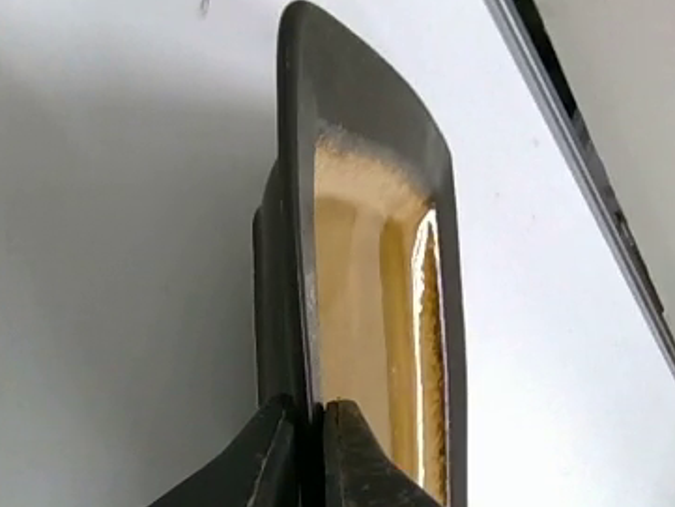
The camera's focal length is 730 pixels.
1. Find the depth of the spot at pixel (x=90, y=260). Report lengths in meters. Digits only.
0.199
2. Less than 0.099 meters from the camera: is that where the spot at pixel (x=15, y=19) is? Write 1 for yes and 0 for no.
0
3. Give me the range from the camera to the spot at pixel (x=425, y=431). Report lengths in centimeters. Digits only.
26.6
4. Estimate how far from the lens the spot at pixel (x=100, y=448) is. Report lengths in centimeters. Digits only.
19.3
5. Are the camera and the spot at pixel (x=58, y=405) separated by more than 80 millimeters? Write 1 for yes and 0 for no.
1
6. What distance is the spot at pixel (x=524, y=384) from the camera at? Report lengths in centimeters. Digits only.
35.9
